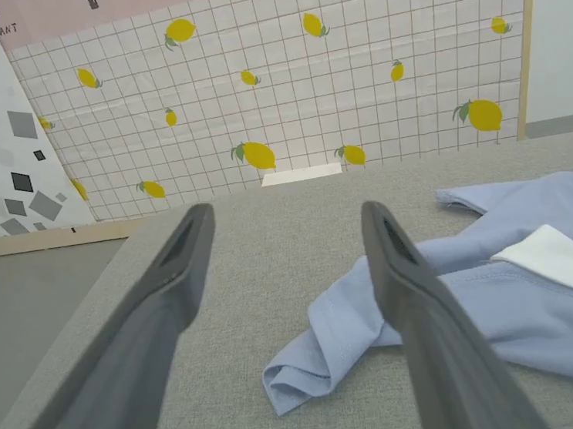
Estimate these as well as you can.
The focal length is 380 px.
Checking pixel x=307, y=15 against pixel x=544, y=256, the one with less depth is pixel x=544, y=256.
The direct distance between pixel x=544, y=256 and pixel x=396, y=11 works out to 75.4 cm.
Looking at pixel x=441, y=379 and pixel x=264, y=310, the camera sits closer to pixel x=441, y=379.
The z-distance from the camera to pixel x=396, y=11 is 82.5 cm.
As the crow flies, pixel x=307, y=15 to pixel x=217, y=19 is 20.9 cm.
Seen from the camera, pixel x=414, y=58 lies at a depth of 87.8 cm.
